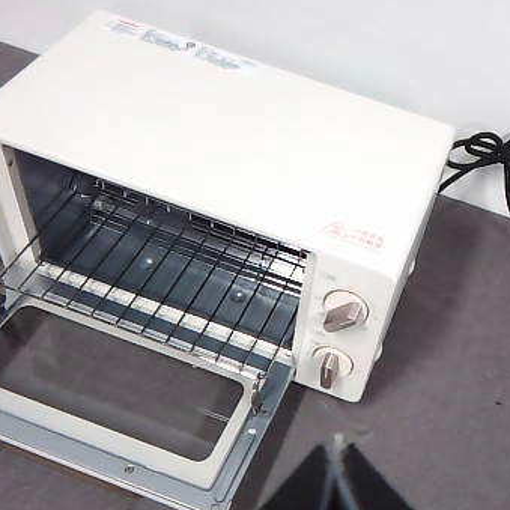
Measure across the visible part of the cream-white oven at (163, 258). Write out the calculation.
Physical size ≈ 39.4 cm
Edges: (91, 472), (233, 55)
Size in the image = √((233 - 91)² + (472 - 55)²) = 441 px
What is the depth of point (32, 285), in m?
0.654
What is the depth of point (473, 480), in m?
0.633
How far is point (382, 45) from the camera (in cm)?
76.9
